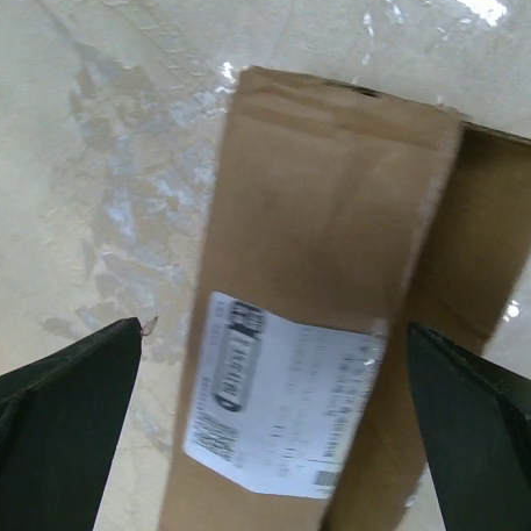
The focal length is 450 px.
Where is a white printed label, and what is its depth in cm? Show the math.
Location: (282, 386)
Endpoints: (196, 381), (356, 425)
Apparent size = √((356 - 196)² + (425 - 381)²) = 166 px
Actual size ≈ 6.0 cm
Distance = focal length × actual size / apparent size = 450 × 6.0 / 166 = 16.3 cm
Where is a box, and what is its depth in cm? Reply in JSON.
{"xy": [339, 173], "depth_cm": 12.8}
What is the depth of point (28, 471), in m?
0.09
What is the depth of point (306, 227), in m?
0.14
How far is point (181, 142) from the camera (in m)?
0.23
